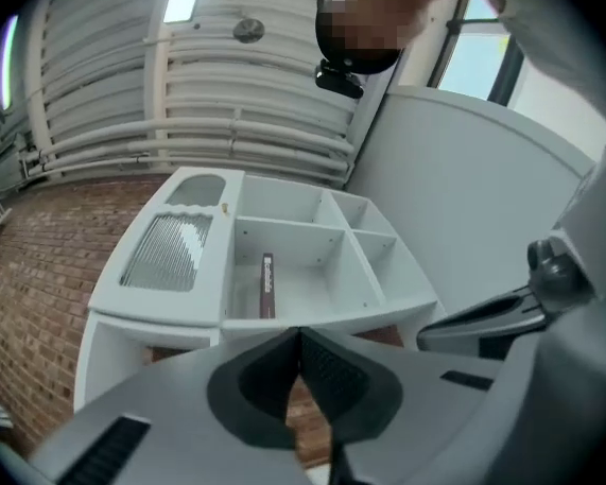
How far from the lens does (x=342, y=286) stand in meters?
0.548

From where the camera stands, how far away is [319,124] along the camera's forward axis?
4.299 ft

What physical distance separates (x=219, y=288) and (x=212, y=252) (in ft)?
0.309

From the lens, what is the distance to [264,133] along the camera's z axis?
1006 millimetres

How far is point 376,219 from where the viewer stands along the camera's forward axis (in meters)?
0.826

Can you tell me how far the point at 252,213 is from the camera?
0.750m

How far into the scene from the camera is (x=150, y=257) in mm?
272

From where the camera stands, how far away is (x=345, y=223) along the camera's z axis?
60.2 cm

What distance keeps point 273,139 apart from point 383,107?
1017 mm

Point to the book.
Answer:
[266,287]

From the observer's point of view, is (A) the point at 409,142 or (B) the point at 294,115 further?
(B) the point at 294,115

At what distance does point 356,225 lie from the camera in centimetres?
90.6

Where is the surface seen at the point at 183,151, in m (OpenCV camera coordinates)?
(-0.935, -0.732, 0.981)

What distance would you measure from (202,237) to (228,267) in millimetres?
102

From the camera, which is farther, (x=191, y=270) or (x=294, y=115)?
(x=294, y=115)

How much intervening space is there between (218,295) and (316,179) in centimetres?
133.4

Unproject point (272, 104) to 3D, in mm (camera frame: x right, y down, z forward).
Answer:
(-251, -1191, 1121)

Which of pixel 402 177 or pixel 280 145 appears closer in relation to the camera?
pixel 402 177
